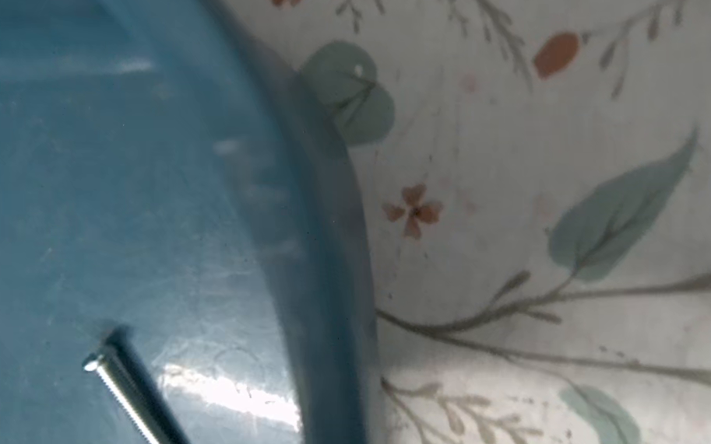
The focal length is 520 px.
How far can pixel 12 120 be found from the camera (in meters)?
0.11

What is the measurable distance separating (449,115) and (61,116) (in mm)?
79

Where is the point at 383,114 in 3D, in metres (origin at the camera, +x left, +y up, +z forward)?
(-0.006, 0.020, 0.104)

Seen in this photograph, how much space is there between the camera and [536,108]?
0.10 m

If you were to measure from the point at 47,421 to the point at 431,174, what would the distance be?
11.3 cm

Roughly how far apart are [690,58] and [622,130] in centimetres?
1.5

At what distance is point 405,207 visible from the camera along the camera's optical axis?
0.11 metres

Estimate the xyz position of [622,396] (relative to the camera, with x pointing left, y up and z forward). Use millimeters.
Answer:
(-58, -35, 108)

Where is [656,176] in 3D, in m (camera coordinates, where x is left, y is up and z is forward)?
(-0.056, 0.008, 0.096)

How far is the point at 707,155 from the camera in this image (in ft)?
0.31

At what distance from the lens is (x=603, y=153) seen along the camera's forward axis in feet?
0.32

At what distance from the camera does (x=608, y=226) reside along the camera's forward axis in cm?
10.0

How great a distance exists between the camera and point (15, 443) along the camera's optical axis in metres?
0.14

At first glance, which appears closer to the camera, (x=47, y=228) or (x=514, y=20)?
(x=514, y=20)

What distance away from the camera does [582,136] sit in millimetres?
97

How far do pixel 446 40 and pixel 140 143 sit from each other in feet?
0.21

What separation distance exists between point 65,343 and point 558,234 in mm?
114

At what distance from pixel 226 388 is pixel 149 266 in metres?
0.03

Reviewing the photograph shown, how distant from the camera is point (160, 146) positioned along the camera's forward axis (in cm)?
11.0
